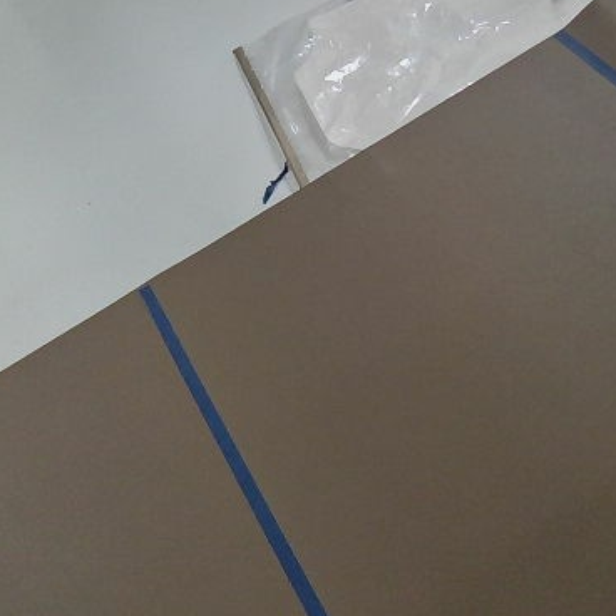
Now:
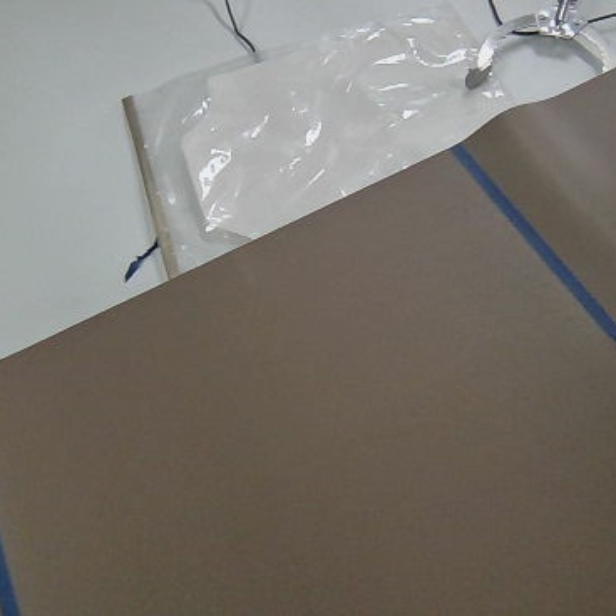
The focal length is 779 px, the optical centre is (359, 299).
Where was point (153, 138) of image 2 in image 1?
[267, 78]
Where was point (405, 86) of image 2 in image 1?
[494, 1]
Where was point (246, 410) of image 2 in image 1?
[404, 276]
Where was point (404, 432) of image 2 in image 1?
[551, 277]
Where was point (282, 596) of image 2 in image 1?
[463, 420]
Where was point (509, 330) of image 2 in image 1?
out of view
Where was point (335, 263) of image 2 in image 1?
[463, 146]
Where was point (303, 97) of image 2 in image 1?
[400, 24]
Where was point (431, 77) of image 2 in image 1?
out of view
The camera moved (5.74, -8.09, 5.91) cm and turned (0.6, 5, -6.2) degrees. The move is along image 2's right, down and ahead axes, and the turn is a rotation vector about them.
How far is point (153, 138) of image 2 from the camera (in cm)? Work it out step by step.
Same point in image 1: (267, 78)
Lens distortion: small
With the camera's turn undone = (267, 78) rotated by (-0.6, -5, 6.2) degrees = (222, 72)
Disparity in x = 222 - 153 = 69 px
Pixels from centre = 222 - 359 = -137 px
Depth = (focal length * move right - pixels from centre * move ahead) / disparity = (779 * 5.74 - (-137) * 5.91) / 69 = (4471.46 - (-809.67)) / 69 = 5281.13 / 69 = 76.5 cm
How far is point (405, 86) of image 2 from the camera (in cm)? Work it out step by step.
Same point in image 1: (494, 1)
Lens distortion: small
With the camera's turn undone = (494, 1) rotated by (-0.6, -5, 6.2) degrees = (455, 26)
Disparity in y = 26 - 86 = -60 px
Pixels from centre = 26 - 299 = -273 px
Depth = (focal length * move down - pixels from centre * move ahead) / disparity = (779 * (-8.09) - (-273) * 5.91) / (-60) = (-6302.11 - (-1613.43)) / (-60) = -4688.68 / (-60) = 78.1 cm
